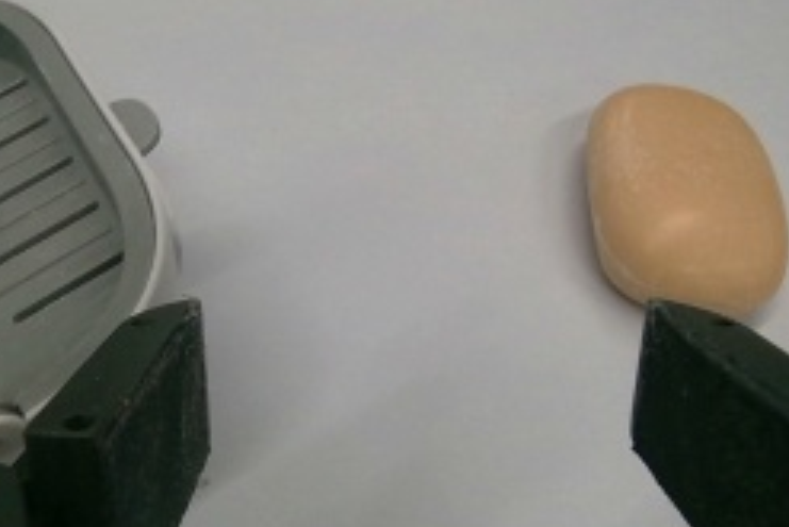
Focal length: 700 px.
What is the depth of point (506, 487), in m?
0.164
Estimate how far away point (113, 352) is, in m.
0.083
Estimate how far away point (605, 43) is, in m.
0.283
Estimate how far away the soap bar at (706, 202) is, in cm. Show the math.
Physical size ≈ 5.5 cm
Endpoints: (589, 202), (784, 202)
Size in pixels = 784 - 589 = 195 px
Distance = focal length * physical size / size in pixels = 700 * 5.5 / 195 = 19.7 cm
